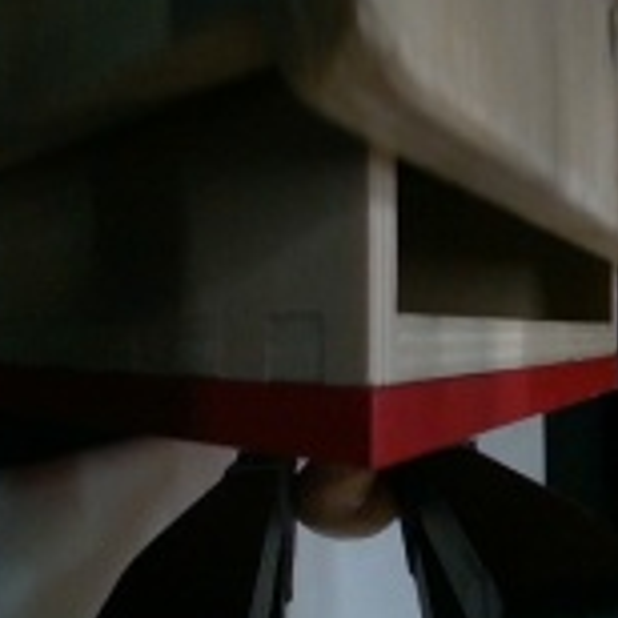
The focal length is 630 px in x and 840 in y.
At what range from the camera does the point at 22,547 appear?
0.128 metres

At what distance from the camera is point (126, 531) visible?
0.482 feet

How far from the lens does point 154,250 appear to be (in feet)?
0.288

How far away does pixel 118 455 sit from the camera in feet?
0.480

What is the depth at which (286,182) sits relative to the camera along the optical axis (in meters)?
0.074

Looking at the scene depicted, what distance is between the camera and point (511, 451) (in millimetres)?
364

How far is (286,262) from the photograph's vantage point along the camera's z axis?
2.93 inches

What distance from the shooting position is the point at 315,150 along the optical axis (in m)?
0.072
